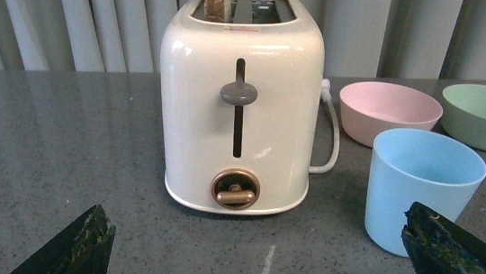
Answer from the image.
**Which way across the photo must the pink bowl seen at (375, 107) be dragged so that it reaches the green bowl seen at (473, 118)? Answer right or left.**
right

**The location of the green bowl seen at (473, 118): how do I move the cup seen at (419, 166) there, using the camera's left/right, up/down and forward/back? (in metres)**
0.122 m right; 0.045 m up; 0.106 m forward

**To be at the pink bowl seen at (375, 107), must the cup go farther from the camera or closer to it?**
farther

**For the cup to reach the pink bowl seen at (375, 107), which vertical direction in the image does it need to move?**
up

